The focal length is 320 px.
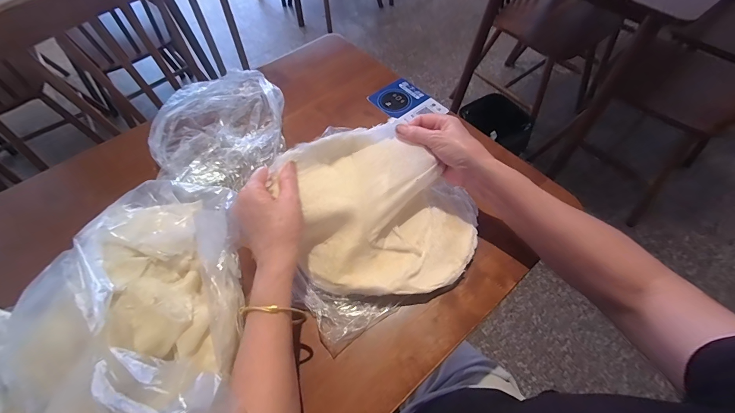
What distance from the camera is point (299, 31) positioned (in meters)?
2.146

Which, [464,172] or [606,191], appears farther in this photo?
[606,191]

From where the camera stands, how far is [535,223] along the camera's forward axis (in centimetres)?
37.4

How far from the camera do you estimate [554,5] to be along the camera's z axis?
4.761ft

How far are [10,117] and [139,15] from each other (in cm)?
146.4

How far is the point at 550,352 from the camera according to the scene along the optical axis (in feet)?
3.379

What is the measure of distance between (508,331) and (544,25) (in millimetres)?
1410

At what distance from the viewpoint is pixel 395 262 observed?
397 millimetres

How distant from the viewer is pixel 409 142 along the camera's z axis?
0.420 m

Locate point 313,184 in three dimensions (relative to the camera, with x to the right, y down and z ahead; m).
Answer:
(-0.066, -0.027, 0.393)

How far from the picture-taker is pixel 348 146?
0.412 m

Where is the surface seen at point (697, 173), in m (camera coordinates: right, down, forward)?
(1.297, -0.131, 1.267)

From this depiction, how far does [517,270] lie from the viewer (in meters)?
0.405

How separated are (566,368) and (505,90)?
1.141m

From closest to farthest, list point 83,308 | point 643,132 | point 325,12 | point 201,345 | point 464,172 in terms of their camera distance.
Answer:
point 83,308 → point 201,345 → point 464,172 → point 643,132 → point 325,12

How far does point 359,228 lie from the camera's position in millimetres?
385

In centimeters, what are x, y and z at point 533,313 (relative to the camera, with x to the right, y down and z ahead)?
(56.7, 36.5, 110.1)

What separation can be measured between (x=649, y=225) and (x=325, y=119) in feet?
4.300

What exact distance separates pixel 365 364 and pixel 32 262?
2.582 feet

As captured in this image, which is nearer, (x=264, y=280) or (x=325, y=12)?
(x=264, y=280)

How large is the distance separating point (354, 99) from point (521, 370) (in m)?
0.960

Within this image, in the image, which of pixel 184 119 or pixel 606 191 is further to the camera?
pixel 606 191

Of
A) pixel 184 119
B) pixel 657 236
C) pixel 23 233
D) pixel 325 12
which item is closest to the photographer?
pixel 184 119
